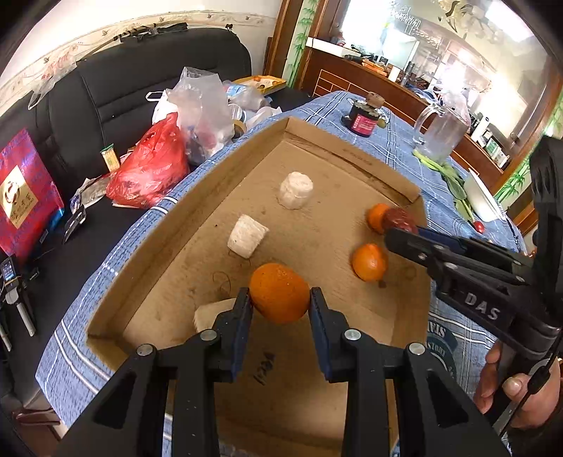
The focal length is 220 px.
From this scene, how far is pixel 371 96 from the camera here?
0.990 ft

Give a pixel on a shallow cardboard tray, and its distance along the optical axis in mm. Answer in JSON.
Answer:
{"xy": [337, 148], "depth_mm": 249}

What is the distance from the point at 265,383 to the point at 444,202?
1.152ft

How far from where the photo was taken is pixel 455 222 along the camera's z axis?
287 mm

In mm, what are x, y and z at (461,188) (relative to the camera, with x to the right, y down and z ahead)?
(399, -106, 343)

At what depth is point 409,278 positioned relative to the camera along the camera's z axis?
18.6cm

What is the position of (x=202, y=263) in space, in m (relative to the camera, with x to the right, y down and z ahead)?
(-0.058, 0.020, 0.152)

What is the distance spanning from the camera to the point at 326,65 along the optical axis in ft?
2.786

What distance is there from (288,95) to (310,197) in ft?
3.278

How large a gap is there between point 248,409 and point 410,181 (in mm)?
289

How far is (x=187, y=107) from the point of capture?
0.507m

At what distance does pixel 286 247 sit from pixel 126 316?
0.135m

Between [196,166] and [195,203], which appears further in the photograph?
[196,166]

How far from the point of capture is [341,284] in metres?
0.173

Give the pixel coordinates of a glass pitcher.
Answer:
(443,127)

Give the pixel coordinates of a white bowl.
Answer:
[482,196]

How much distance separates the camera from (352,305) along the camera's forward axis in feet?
0.539

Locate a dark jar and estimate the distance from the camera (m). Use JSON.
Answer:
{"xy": [366, 119], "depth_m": 0.336}

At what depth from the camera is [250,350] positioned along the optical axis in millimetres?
127

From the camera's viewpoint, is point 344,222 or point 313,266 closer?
point 313,266

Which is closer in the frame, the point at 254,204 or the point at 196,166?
the point at 254,204

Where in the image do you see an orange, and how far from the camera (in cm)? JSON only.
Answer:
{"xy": [279, 291], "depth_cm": 10.6}
